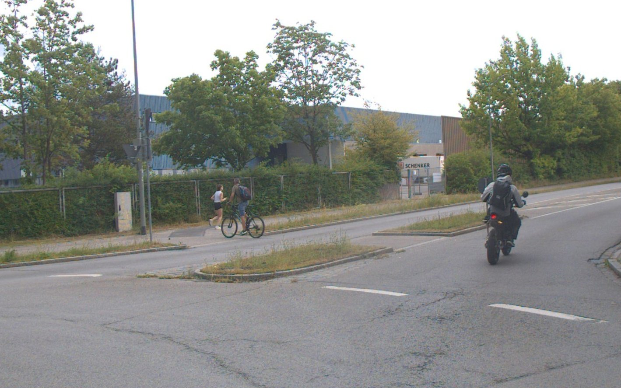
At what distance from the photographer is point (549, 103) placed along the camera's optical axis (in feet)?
176

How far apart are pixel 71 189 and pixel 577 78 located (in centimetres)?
4864

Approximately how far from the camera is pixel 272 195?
1294 inches

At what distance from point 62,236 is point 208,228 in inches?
217

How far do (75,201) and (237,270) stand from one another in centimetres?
1516

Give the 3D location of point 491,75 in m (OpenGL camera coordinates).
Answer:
(13.81, 8.59, -53.97)

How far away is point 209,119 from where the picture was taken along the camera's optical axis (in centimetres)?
3077

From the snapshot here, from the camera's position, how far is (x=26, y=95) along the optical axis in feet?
84.6

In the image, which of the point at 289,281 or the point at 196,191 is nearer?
the point at 289,281

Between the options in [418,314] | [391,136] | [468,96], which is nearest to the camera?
[418,314]

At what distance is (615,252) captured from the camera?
14275 millimetres

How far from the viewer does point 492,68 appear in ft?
177

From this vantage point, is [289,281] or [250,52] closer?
[289,281]

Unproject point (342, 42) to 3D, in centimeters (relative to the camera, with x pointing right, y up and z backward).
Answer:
(172, 781, -3814)

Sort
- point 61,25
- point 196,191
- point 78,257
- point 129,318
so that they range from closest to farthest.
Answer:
1. point 129,318
2. point 78,257
3. point 61,25
4. point 196,191

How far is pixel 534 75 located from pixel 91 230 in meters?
44.0

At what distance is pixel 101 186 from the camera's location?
27083 mm

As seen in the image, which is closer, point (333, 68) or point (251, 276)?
point (251, 276)

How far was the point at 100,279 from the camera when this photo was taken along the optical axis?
45.2 ft

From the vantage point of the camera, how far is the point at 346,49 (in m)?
37.2

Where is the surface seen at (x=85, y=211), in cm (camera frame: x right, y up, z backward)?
(-854, -64, -2666)

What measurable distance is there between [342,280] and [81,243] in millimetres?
12927

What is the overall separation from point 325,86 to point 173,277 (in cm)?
2319
